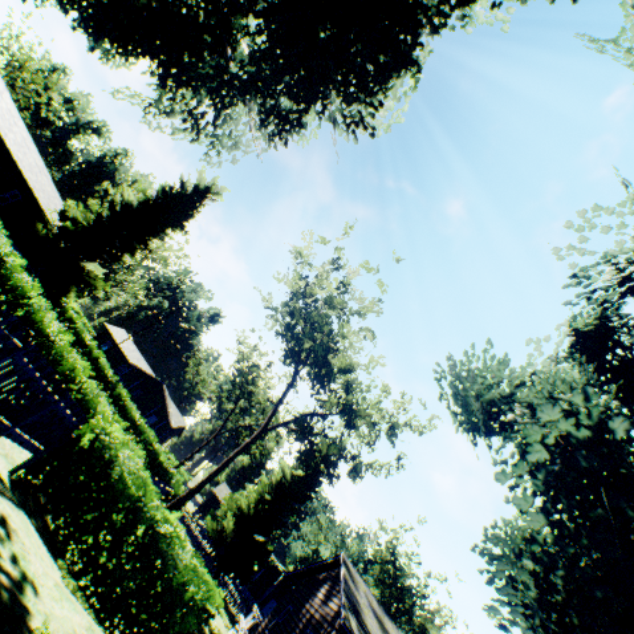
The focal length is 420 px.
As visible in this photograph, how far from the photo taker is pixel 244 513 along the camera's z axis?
126ft

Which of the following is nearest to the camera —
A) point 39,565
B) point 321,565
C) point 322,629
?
point 39,565

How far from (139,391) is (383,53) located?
75211mm

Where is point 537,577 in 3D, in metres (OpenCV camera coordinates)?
(6.07, 7.10, 12.52)

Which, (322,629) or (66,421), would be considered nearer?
(66,421)

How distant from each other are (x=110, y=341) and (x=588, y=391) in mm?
74320

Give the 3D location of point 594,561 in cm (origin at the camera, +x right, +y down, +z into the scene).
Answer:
(601, 524, 984)

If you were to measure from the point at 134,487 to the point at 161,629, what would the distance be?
2.75 m

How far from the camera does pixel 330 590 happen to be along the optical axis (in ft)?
66.8

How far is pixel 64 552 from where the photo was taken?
9.04m

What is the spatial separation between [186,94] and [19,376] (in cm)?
2007

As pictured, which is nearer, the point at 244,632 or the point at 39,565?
the point at 39,565

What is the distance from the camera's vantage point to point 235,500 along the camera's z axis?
129 ft

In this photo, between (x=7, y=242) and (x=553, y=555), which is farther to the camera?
(x=7, y=242)

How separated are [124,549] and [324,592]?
14725 millimetres

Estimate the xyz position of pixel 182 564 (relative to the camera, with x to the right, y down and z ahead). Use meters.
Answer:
(-2.85, 5.12, 9.30)

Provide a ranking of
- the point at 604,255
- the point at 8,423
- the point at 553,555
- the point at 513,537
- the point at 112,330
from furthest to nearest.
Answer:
the point at 112,330 → the point at 513,537 → the point at 604,255 → the point at 553,555 → the point at 8,423

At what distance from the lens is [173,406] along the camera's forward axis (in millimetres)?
73817

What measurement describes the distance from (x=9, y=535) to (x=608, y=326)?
641 inches

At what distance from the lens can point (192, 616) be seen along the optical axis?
8.99m

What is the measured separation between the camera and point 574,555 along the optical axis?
37.2 ft

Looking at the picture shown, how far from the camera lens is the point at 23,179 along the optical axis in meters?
32.0

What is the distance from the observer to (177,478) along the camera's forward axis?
39680 millimetres
